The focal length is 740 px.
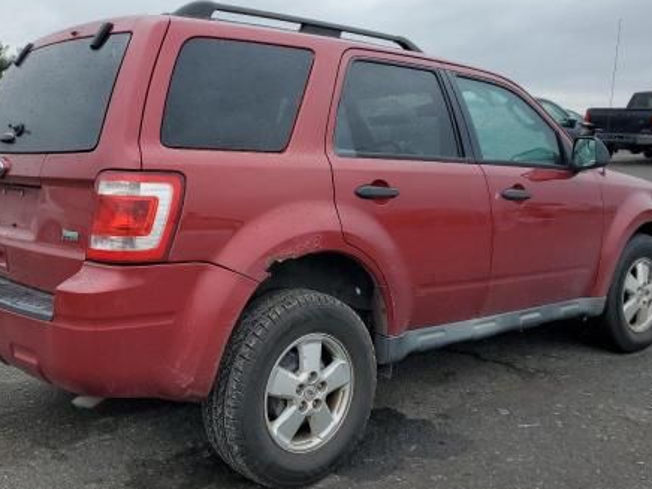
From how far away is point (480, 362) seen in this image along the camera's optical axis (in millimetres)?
4595

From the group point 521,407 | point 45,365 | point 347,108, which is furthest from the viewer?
point 521,407

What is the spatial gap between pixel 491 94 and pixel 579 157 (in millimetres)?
680

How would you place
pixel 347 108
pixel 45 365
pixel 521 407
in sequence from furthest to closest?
pixel 521 407, pixel 347 108, pixel 45 365

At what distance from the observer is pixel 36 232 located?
9.38 ft

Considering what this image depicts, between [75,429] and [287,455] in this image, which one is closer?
[287,455]

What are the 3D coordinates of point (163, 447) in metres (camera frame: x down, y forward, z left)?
(0.90, 3.31, 0.72)

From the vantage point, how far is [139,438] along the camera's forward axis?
11.2 ft

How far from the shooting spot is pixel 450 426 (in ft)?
11.8

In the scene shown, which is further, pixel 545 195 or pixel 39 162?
pixel 545 195

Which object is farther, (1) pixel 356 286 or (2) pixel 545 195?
(2) pixel 545 195

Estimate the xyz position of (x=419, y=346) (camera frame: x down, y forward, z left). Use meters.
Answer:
(0.47, 3.51, -0.43)

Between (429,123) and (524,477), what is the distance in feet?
5.36

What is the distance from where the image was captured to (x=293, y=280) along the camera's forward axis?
3.15m

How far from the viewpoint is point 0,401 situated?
377 cm

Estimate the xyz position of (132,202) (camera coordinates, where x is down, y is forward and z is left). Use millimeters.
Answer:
(-144, 2508, 667)

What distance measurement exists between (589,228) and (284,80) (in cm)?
223

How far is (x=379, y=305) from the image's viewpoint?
3.32m

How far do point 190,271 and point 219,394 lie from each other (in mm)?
494

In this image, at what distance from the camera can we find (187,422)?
3599 mm

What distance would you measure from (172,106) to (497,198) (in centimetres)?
179

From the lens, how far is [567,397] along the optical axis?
13.2 ft

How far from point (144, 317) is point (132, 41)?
3.38 feet
